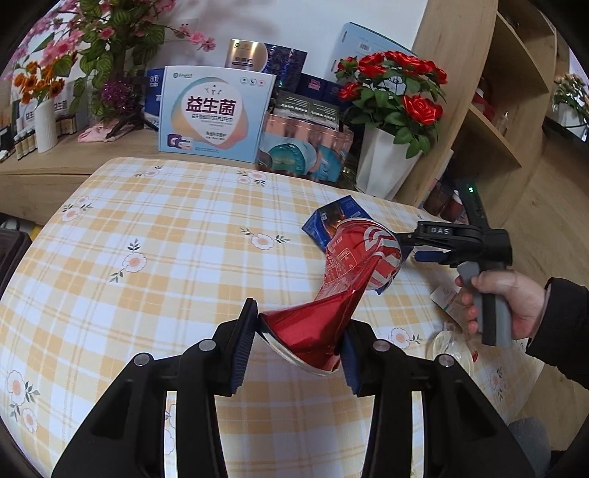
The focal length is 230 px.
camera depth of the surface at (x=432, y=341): 24.0 cm
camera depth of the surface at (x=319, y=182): 51.6 cm
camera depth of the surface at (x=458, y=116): 38.8 cm
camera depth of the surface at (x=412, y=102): 35.0 cm
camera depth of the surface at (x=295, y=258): 29.5 cm
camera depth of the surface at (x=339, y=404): 16.7 cm
